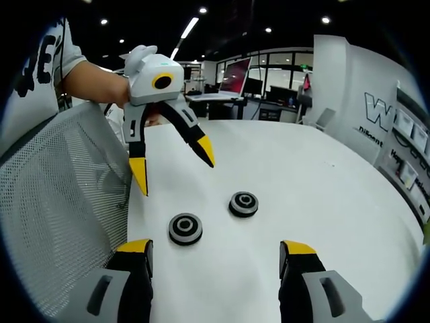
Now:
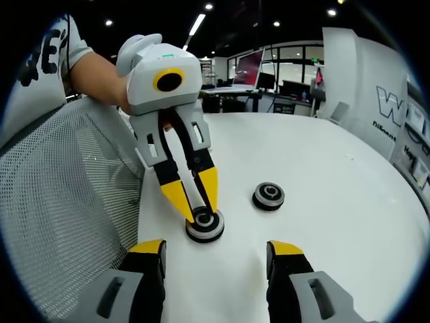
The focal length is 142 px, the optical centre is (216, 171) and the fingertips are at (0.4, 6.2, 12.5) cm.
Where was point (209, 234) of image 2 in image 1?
[189, 237]
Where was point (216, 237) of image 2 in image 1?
[194, 240]
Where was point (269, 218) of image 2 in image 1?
[244, 224]
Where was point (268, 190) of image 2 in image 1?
[243, 199]
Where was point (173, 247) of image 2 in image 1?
[157, 249]
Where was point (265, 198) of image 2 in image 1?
[239, 206]
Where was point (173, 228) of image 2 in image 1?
[158, 231]
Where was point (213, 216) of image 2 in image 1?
[192, 222]
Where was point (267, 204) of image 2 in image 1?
[241, 211]
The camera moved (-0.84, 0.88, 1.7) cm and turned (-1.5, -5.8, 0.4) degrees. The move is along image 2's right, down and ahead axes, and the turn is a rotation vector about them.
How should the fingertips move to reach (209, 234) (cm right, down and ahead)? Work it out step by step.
Same point in image 1: (189, 237)
Lens distortion: small
Without the rotation = (189, 237) rotated by (1.5, 5.8, -0.4) degrees = (204, 232)
Disparity in x = 204 - 209 = -5 px, too small to triangulate
Depth ≈ 13.2 cm
Right of the camera ≈ -0.7 cm
Down from the camera ≈ 6.2 cm
Offset = (right, down, depth) - fingertips = (-0.7, 6.2, 13.2) - (0.4, 6.2, 12.5) = (-1.1, 0.0, 0.7) cm
Between the fingers? maybe
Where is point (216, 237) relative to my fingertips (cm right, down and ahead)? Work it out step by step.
Same point in image 1: (194, 240)
Lens distortion: small
Without the rotation = (194, 240) rotated by (1.5, 5.8, -0.4) degrees = (209, 235)
Disparity in x = 209 - 216 = -7 px, too small to triangulate
Depth ≈ 13.6 cm
Right of the camera ≈ 0.0 cm
Down from the camera ≈ 6.8 cm
Offset = (right, down, depth) - fingertips = (0.0, 6.8, 13.6) - (0.4, 6.2, 12.5) = (-0.4, 0.6, 1.1) cm
Between the fingers? maybe
